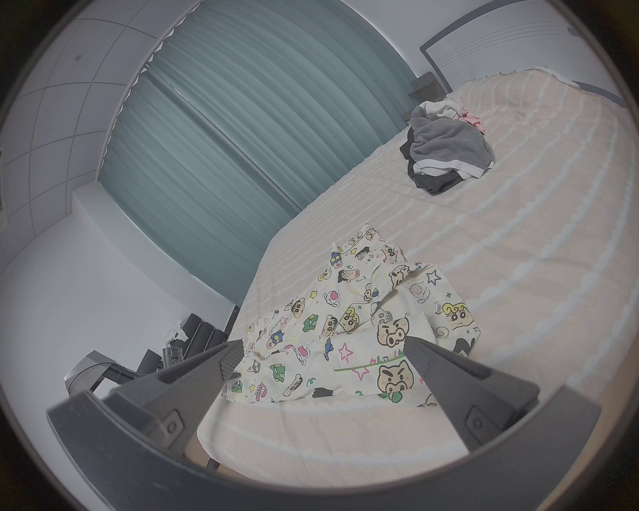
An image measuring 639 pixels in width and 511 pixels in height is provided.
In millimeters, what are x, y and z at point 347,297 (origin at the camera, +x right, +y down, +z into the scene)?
(60, 87, 352)

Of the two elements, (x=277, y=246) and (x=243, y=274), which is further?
(x=243, y=274)

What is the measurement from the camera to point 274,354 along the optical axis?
373mm

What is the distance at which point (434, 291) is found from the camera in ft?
0.758

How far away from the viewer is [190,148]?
1238 millimetres

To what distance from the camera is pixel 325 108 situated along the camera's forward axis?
3.781ft

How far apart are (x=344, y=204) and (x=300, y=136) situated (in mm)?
951

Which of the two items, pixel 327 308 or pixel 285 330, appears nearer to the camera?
pixel 327 308

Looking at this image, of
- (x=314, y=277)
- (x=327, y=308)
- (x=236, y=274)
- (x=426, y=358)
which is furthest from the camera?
(x=236, y=274)

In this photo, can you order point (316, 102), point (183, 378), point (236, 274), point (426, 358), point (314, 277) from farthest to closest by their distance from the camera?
point (236, 274) > point (316, 102) > point (314, 277) > point (426, 358) > point (183, 378)

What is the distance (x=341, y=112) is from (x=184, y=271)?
252.1 centimetres

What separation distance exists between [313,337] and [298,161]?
1.452 metres

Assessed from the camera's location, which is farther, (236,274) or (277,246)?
(236,274)

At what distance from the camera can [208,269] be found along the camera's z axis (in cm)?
197.5

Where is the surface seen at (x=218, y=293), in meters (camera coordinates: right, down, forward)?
(-1.417, 0.533, 2.194)

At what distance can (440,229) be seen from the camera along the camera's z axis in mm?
296

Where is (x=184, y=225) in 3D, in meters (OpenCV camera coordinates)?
(-1.524, -0.345, 1.634)

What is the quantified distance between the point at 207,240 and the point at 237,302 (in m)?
1.025

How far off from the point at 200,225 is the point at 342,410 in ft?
6.765

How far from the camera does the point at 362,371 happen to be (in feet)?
0.652

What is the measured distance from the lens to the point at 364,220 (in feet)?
1.794

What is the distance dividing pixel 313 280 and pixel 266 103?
1531 millimetres

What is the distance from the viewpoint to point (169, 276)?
1.716 m
